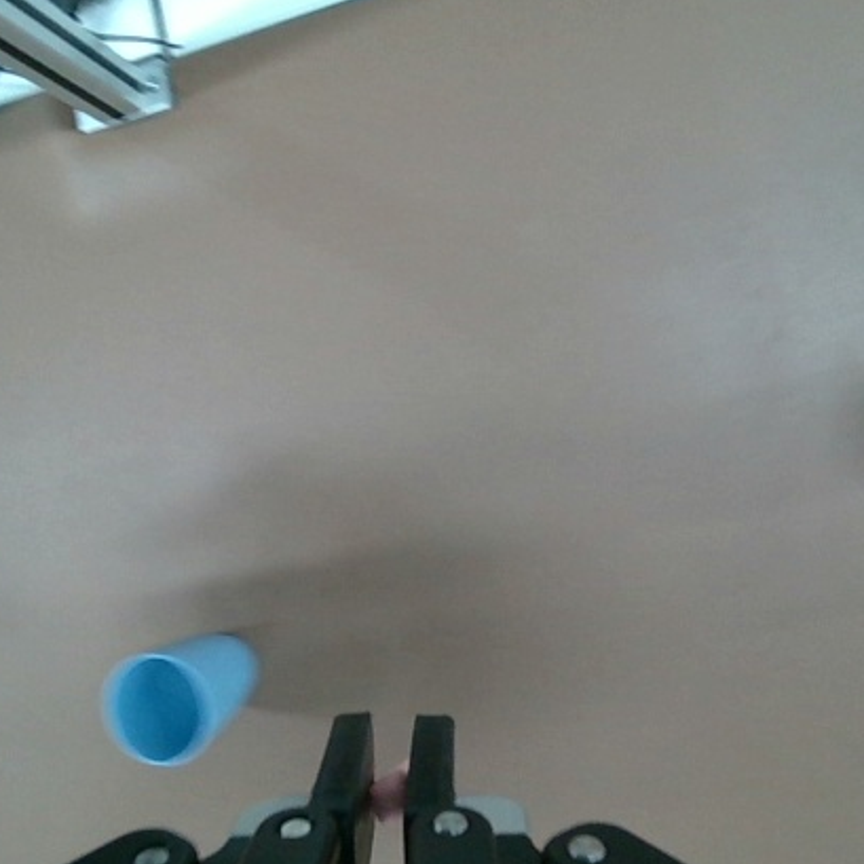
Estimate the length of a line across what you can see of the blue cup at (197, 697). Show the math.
Real span ≈ 11.4 cm
Edges: (106, 725), (256, 680)
Span in the image = √((256 − 106)² + (725 − 680)²) = 157 px
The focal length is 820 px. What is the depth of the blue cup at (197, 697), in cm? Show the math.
Distance = focal length × real span / span in the image = 820 × 11.4 / 157 = 59.5 cm
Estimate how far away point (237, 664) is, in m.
0.615
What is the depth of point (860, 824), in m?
0.574
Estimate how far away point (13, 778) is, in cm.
71.5
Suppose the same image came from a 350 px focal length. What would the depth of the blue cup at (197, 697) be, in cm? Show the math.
Distance = focal length × real span / span in the image = 350 × 11.4 / 157 = 25.4 cm
